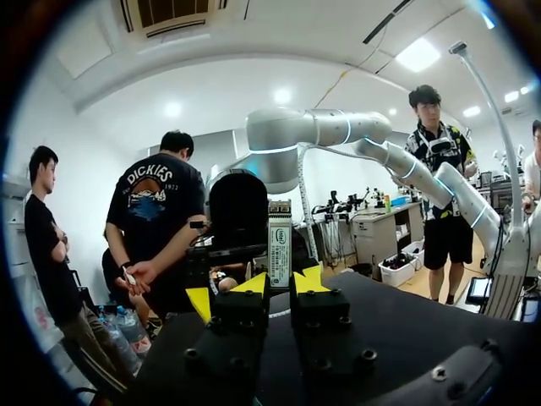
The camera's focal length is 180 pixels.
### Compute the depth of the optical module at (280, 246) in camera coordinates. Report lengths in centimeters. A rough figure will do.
10 cm

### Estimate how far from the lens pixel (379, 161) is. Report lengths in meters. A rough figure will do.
0.54 m

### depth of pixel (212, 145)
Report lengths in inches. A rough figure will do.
109 in

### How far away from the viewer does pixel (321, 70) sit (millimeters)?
1596 mm

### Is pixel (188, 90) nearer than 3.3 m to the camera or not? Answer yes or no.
yes

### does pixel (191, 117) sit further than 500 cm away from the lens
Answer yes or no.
no

